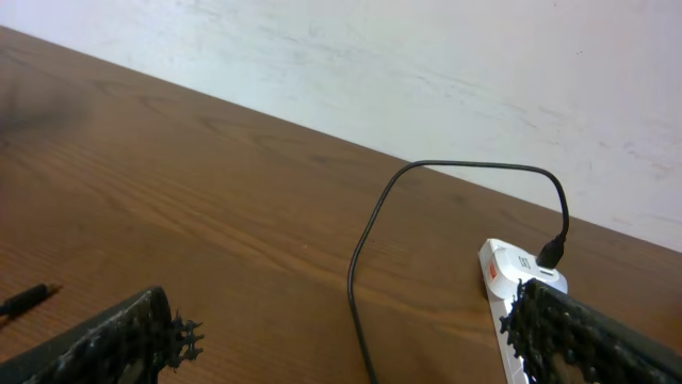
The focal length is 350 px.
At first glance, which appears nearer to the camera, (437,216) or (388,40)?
(437,216)

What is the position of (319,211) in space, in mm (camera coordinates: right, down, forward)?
(-22, 26, 415)

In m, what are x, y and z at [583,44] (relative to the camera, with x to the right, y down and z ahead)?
(0.344, -0.204, 0.479)

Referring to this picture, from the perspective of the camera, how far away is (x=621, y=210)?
56.9 centimetres

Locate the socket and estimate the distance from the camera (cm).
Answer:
[510, 268], 32.6 cm

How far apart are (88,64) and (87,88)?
12.3cm

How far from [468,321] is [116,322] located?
0.318 m

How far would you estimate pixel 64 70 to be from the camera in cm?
58.7

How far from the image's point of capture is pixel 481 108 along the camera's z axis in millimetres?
550

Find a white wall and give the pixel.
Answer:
(448, 64)

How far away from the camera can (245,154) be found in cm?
49.1

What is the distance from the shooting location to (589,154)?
541mm

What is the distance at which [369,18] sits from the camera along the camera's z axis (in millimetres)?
530

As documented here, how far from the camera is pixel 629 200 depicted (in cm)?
55.8

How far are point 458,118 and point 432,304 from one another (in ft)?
1.121

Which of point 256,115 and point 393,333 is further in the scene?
point 256,115

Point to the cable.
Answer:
(351, 280)

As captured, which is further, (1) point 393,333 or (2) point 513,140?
(2) point 513,140

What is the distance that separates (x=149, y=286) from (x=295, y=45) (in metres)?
0.444

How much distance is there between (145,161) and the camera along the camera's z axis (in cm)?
41.7
